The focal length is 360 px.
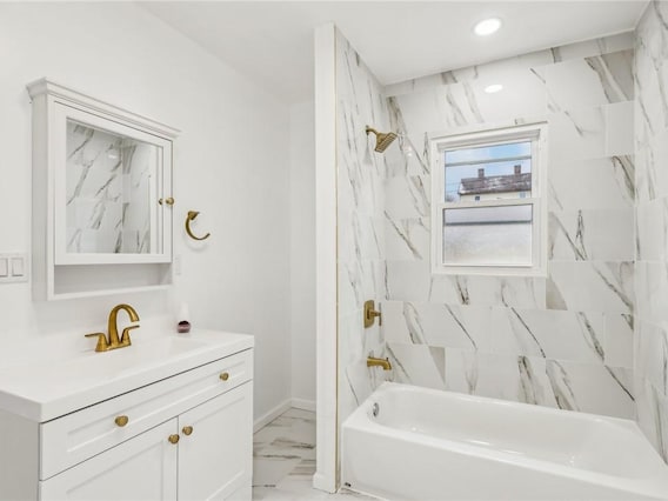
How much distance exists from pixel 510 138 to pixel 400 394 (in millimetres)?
1920

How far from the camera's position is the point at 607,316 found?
6.92 feet

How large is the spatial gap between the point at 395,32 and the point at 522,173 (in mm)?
1211

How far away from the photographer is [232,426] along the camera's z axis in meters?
1.78

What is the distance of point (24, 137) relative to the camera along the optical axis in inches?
58.0

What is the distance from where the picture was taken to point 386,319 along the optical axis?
276cm

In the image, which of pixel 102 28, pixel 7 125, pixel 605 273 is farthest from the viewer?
pixel 605 273

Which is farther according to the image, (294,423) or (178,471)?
(294,423)

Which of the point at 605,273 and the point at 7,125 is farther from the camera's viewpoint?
the point at 605,273

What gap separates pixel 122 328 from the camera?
1861 mm

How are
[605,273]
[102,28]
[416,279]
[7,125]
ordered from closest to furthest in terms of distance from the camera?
[7,125]
[102,28]
[605,273]
[416,279]

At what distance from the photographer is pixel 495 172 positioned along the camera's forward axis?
2.46 metres

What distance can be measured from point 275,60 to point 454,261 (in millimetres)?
1862

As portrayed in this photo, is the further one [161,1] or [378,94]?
[378,94]

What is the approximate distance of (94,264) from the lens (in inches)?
65.4

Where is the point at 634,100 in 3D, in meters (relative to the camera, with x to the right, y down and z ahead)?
(1.74, -0.87, 2.04)

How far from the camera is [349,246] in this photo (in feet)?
7.26

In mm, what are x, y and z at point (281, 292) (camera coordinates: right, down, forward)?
(-436, 352, 3088)

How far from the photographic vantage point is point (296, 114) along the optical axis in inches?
126

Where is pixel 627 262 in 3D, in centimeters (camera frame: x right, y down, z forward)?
(172, 7, 206)

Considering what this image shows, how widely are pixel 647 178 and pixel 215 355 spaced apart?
237cm

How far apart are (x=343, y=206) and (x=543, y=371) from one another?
1641mm

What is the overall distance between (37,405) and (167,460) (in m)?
0.57
